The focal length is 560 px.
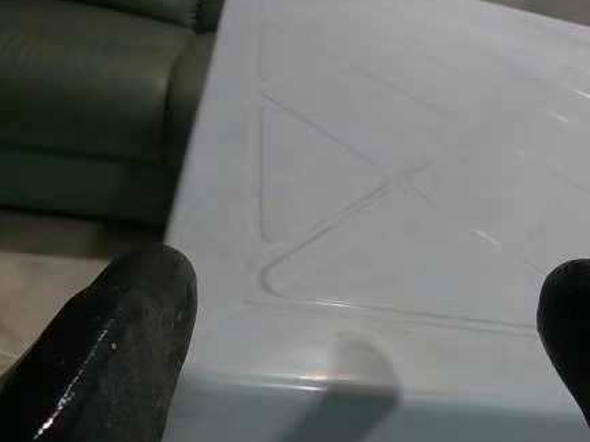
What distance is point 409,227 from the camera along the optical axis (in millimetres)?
234

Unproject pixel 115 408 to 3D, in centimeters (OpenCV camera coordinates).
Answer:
(-2.2, 2.3, 6.8)

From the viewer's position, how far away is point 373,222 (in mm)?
232

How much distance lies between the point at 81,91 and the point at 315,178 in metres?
0.829

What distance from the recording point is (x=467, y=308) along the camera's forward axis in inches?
7.75

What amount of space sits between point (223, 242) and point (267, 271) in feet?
0.066

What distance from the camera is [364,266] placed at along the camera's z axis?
0.672 ft

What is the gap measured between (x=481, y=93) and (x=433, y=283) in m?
0.268

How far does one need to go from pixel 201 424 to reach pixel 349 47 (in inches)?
14.42

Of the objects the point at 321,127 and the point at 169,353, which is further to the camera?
the point at 321,127

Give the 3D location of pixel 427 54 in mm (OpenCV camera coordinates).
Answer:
(118, -149, 487)

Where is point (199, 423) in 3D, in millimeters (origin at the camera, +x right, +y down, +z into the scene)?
(-26, 56, 153)

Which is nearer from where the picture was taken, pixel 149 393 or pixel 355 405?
pixel 149 393

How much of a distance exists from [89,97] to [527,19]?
0.715 meters

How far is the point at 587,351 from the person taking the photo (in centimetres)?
8.5

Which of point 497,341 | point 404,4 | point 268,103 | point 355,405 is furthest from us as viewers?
point 404,4

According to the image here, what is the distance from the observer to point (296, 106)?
321 millimetres

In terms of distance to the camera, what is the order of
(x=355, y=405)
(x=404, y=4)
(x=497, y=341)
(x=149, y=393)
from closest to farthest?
(x=149, y=393) < (x=355, y=405) < (x=497, y=341) < (x=404, y=4)

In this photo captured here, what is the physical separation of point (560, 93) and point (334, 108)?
0.265 metres

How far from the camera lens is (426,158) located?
0.299 m

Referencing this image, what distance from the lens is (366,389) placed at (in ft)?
0.510

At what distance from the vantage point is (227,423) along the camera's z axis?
15.3cm
